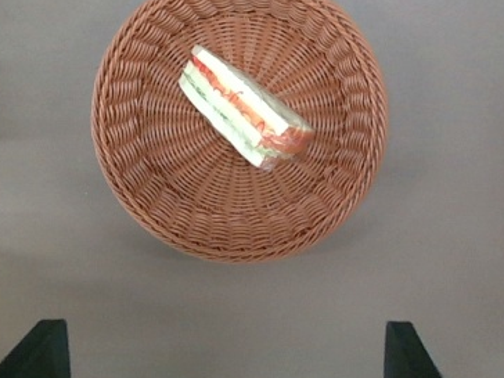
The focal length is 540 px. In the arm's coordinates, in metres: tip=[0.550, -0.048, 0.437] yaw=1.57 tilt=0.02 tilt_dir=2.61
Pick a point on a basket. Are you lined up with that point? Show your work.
Basket: pixel (150, 164)
Where the gripper would land: (252, 162)
Offset right in the picture ≈ -0.114 m
Offset up in the picture ≈ -0.019 m
Picture right, in the arm's axes = (cos(yaw), sin(yaw)) = (cos(1.57), sin(1.57)) = (0.001, 1.000)
Picture up, in the arm's axes = (-sin(yaw), cos(yaw)) = (-1.000, 0.001)
Move = offset right × picture right + offset up × picture up = -0.114 × (0.001, 1.000) + (-0.019) × (-1.000, 0.001) = (0.019, -0.114) m
Target = tip + move = (0.550, -0.048) + (0.019, -0.114) = (0.569, -0.162) m
Length of the move = √(0.019² + (-0.114)²) = 0.116 m
Lined up (within 0.02 m)? 0.116 ≥ 0.02, so no
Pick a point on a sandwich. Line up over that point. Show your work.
Sandwich: pixel (241, 108)
Where the gripper would land: (252, 162)
Offset right in the picture ≈ -0.010 m
Offset up in the picture ≈ 0.046 m
Picture right, in the arm's axes = (cos(yaw), sin(yaw)) = (cos(1.57), sin(1.57)) = (0.001, 1.000)
Picture up, in the arm's axes = (-sin(yaw), cos(yaw)) = (-1.000, 0.001)
Move = offset right × picture right + offset up × picture up = -0.010 × (0.001, 1.000) + 0.046 × (-1.000, 0.001) = (-0.046, -0.010) m
Target = tip + move = (0.550, -0.048) + (-0.046, -0.010) = (0.504, -0.058) m
Length of the move = √((-0.046)² + (-0.010)²) = 0.047 m
Lined up before moving (within 0.02 m)? 0.047 ≥ 0.02, so no
